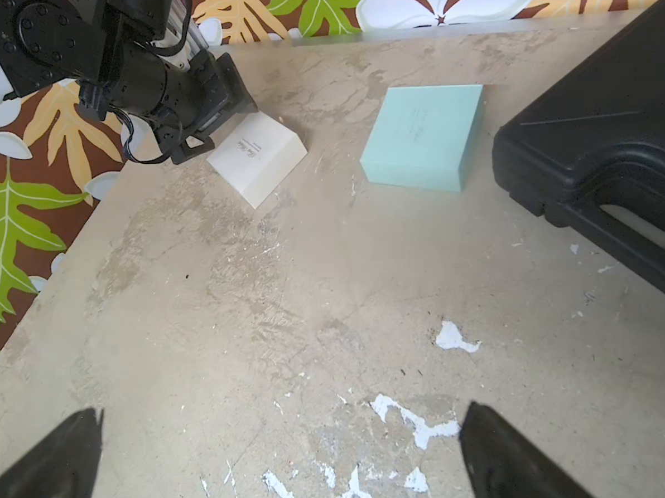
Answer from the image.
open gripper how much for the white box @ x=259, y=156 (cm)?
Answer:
approx. 9.3 centimeters
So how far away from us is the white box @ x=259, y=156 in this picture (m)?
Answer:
approx. 0.447 meters
